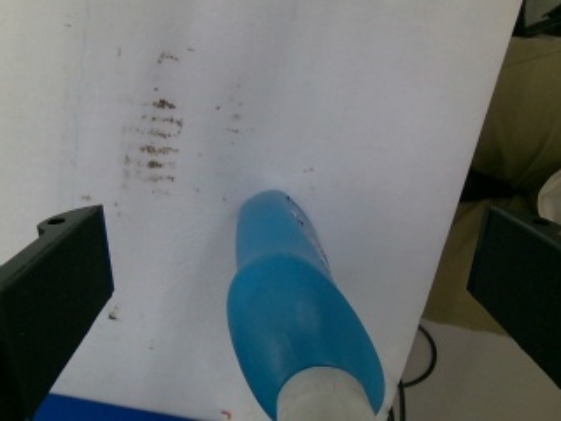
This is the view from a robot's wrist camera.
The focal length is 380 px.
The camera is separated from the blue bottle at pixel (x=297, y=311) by 5.6 inches.
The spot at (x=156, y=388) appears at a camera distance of 13.0 inches.
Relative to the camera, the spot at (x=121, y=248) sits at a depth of 11.8 inches.
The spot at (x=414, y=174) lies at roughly 11.9 inches from the camera.
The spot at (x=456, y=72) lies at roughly 11.4 inches from the camera.
